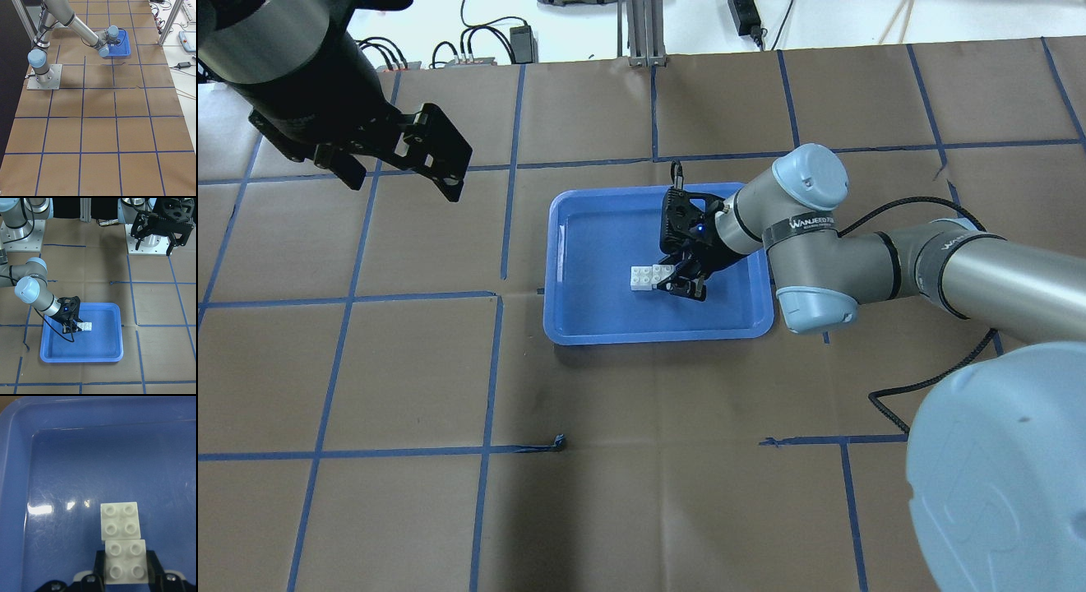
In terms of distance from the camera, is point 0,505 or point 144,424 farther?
point 144,424

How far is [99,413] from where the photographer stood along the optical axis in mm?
213

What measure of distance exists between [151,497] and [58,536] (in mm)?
96

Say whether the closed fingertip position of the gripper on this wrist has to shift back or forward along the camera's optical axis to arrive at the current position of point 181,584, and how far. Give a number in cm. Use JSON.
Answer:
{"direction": "back", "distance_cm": 5.5}

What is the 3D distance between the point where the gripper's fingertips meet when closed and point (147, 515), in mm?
49

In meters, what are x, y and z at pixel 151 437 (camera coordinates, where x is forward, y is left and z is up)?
(0.214, -0.062, 0.066)

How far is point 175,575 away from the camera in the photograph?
0.110 meters

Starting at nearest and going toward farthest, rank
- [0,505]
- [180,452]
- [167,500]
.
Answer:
[0,505] → [167,500] → [180,452]

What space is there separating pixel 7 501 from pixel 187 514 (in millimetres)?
164

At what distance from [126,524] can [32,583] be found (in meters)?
0.092

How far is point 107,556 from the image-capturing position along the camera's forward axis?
146mm

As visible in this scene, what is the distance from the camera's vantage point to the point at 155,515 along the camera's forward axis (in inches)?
6.95

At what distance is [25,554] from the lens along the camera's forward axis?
0.170 metres

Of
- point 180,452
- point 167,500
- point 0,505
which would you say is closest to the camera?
point 0,505

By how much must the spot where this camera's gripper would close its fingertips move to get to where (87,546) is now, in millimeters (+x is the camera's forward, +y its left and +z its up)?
(11, 33, 12)

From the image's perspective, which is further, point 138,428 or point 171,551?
point 138,428

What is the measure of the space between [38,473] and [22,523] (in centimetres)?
5.5

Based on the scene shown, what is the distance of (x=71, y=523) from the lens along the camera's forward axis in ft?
0.586

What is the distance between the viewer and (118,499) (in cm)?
18.5

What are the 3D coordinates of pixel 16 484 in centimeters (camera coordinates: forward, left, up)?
(18.5, 7.6, 0.9)

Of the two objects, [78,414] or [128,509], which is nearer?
[128,509]

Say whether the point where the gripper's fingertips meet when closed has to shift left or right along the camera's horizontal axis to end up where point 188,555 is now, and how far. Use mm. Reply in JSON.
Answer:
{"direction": "right", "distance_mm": 56}

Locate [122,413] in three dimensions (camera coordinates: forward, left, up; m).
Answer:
(0.214, -0.028, 0.092)

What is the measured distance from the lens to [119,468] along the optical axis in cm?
20.0

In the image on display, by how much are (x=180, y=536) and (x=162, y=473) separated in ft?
0.219

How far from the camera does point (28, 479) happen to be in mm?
200

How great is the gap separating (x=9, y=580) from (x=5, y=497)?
6.7cm
